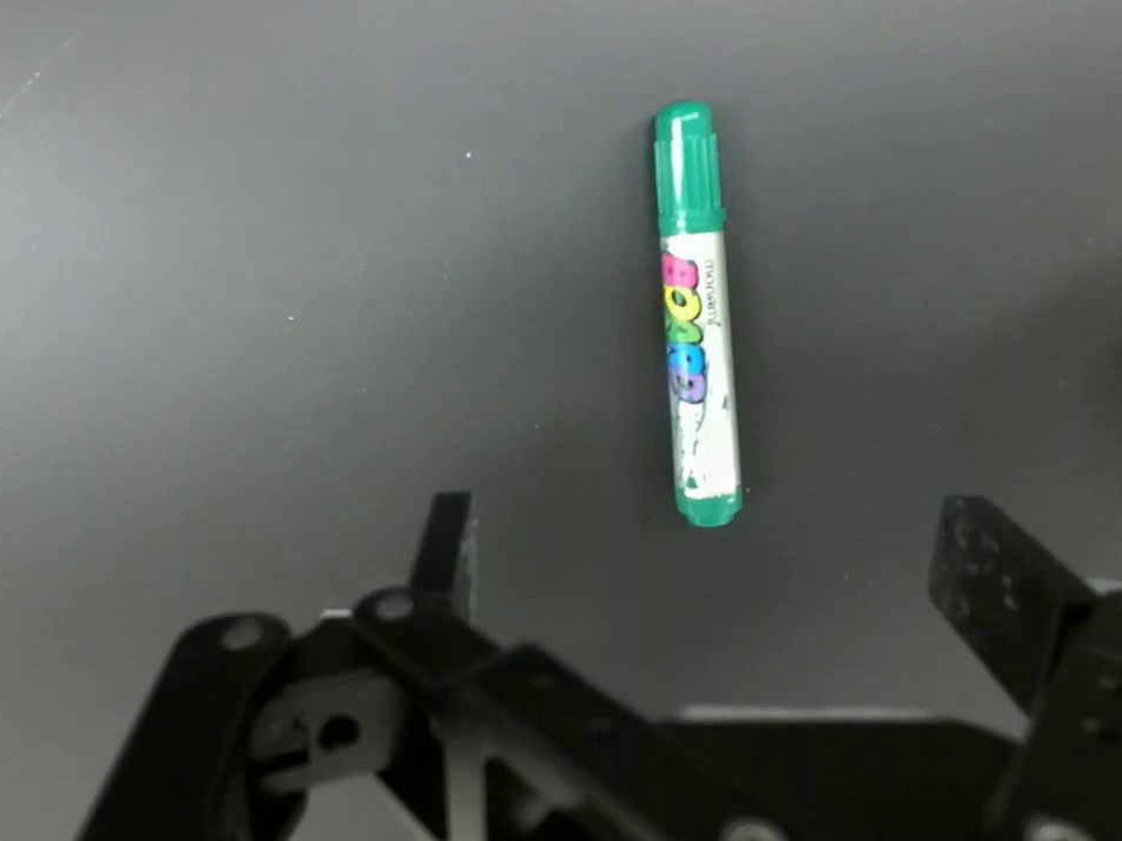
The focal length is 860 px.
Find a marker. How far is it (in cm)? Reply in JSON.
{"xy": [687, 171], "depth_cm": 22.5}
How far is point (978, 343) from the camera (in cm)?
25.3
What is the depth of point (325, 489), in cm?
27.0
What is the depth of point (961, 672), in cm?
28.8
